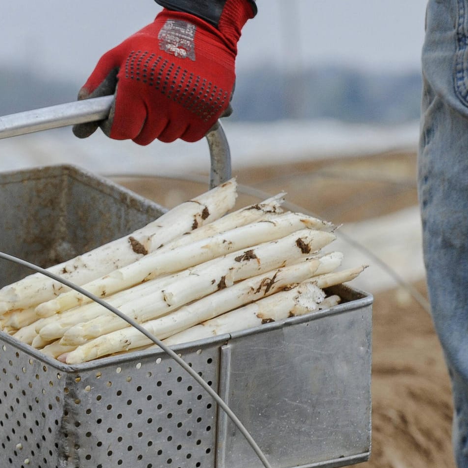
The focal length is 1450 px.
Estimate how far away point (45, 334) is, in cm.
102.3
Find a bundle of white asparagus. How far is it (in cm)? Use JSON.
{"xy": [178, 279], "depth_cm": 105.7}
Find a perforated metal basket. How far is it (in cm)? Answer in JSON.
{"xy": [34, 395], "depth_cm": 99.2}
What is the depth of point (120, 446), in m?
1.00
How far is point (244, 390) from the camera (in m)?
1.02
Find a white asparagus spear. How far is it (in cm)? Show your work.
Location: (206, 309)
Edges: (64, 357), (361, 266)
Apparent size = √((361 - 64)² + (357 - 266)²) = 311 px
Real size ≈ 22.4 cm
Distance from the camera = focal length × real size / apparent size = 1450 × 22.4 / 311 = 104.4 cm
